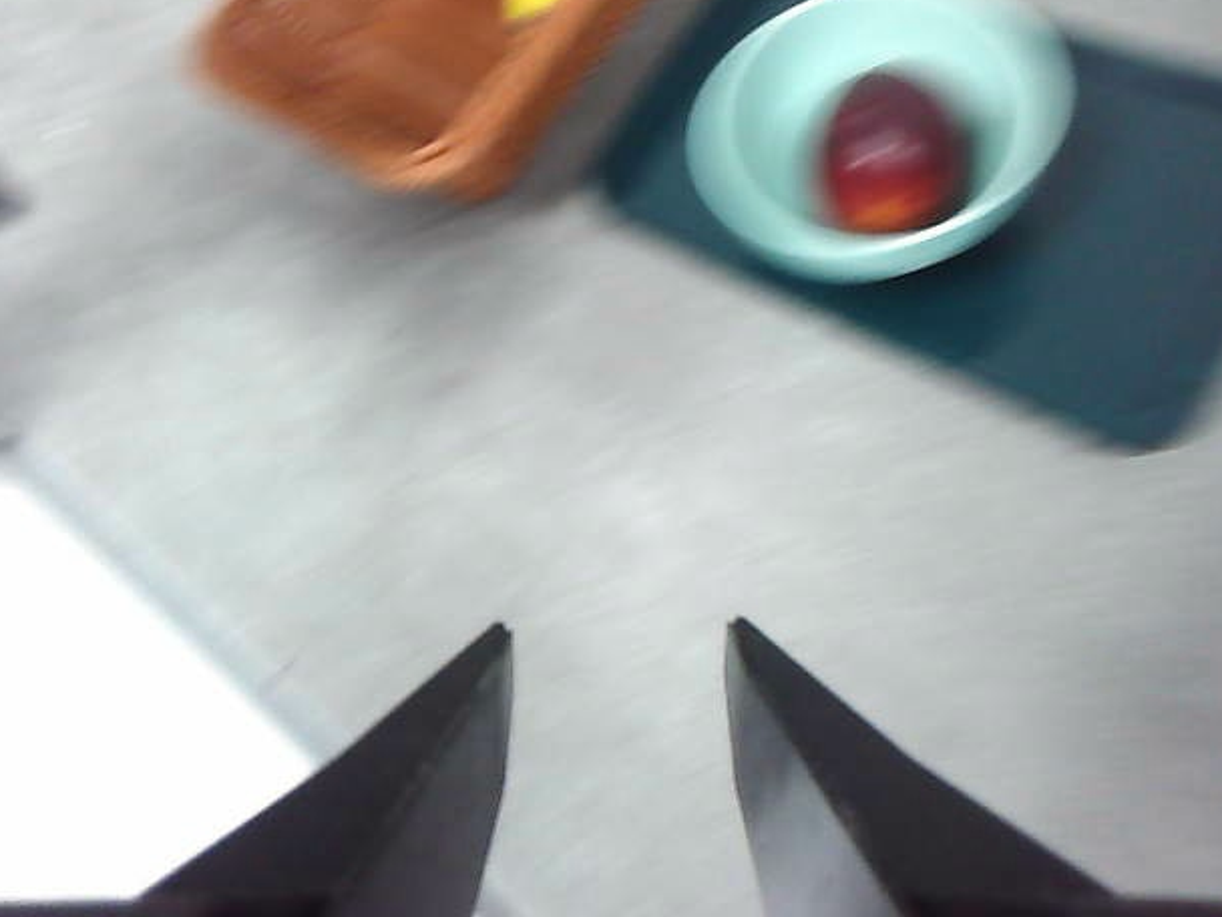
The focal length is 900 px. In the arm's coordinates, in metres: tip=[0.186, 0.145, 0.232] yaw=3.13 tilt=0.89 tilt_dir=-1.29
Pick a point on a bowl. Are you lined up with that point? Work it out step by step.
Bowl: at (770, 131)
Where the gripper would land if lowered vertically: (825, 793)
Error right in the picture ≈ 0.008 m (as if seen from straight overhead; perspective puts the point's pixel left of the landing spot)
Error up in the picture ≈ 0.248 m
Picture right, in the arm's axes = (cos(yaw), sin(yaw)) = (cos(3.13), sin(3.13)) = (-1.000, 0.012)
Picture up, in the arm's axes = (-sin(yaw), cos(yaw)) = (-0.012, -1.000)
Move = error right × picture right + error up × picture up = 0.008 × (-1.000, 0.012) + 0.248 × (-0.012, -1.000) = (-0.011, -0.248) m
Goal = tip + move = (0.186, 0.145) + (-0.011, -0.248) = (0.175, -0.103) m
Distance to move = √((-0.011)² + (-0.248)²) = 0.248 m
Lined up (within 0.02 m)? 0.248 ≥ 0.02, so no
